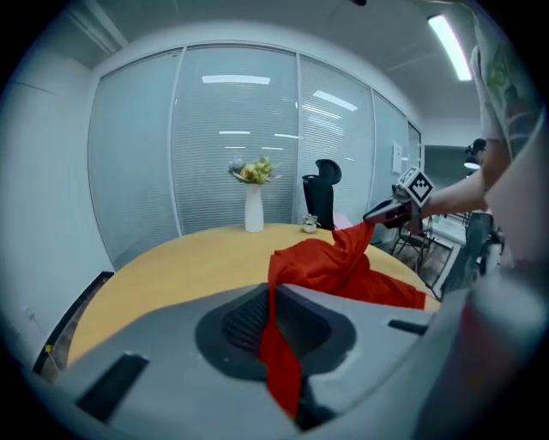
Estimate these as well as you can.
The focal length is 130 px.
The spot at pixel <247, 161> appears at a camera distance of 39.7 inches.
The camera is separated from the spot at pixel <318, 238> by 22.8 inches.
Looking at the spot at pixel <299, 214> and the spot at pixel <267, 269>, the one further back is the spot at pixel <299, 214>.
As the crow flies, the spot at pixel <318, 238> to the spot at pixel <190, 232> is 42.3 inches.
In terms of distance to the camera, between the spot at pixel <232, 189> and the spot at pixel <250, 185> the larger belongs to the spot at pixel <232, 189>.
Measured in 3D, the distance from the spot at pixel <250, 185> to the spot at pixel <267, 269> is 14.8 inches.
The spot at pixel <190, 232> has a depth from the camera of 41.5 inches.
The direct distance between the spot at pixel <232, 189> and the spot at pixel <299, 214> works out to 26.6 inches.
